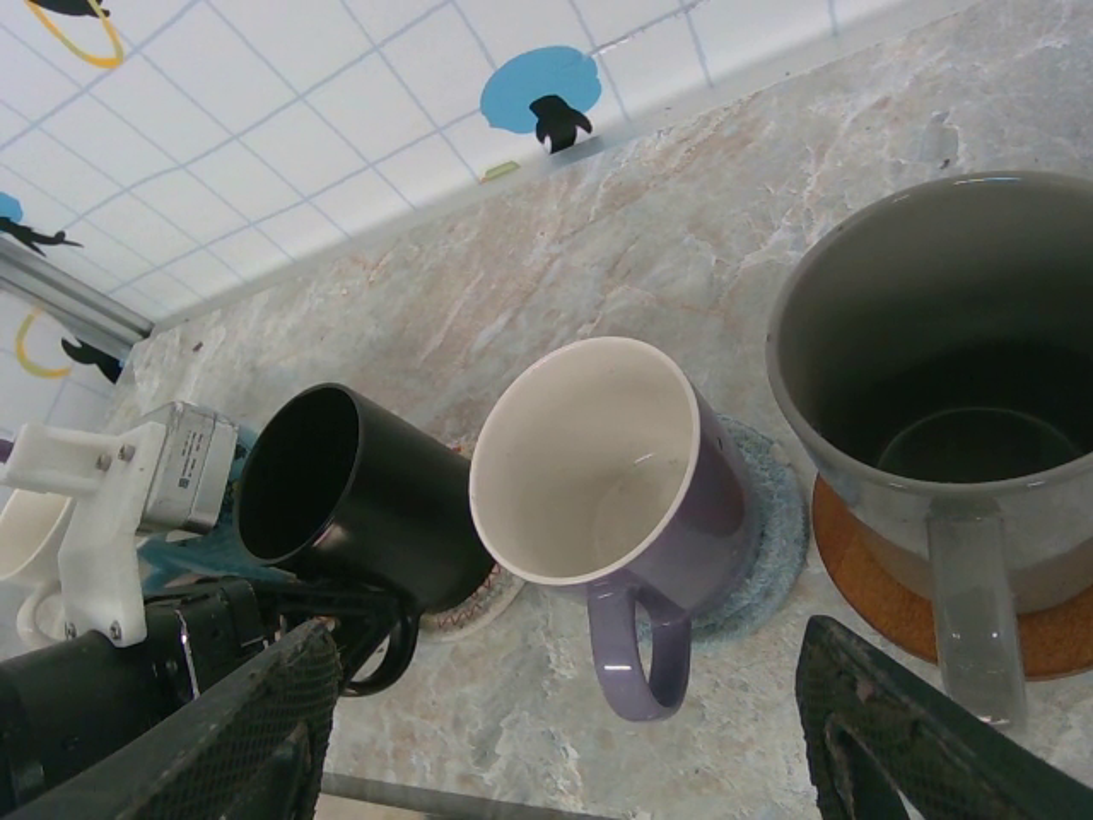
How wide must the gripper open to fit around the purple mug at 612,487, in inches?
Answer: 3.0 inches
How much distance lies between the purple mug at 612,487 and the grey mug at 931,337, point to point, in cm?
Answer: 14.7 centimetres
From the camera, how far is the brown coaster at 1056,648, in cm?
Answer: 19.8 centimetres
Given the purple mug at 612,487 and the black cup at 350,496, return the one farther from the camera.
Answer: the purple mug
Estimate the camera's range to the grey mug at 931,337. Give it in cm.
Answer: 19.6 centimetres
